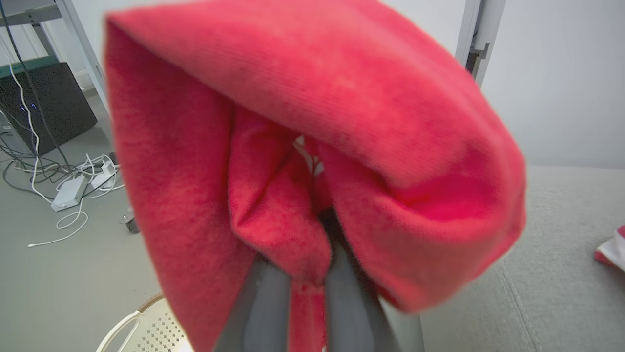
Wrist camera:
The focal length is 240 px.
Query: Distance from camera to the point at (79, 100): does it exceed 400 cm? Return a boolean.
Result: false
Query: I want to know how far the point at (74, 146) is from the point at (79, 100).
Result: 44.6 cm
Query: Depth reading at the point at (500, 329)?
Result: 21.7 cm
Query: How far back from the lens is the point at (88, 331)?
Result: 54.2 cm
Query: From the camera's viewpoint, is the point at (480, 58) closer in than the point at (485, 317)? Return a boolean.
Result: false
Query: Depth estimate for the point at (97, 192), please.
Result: 102.5 cm
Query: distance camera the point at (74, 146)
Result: 155.9 cm
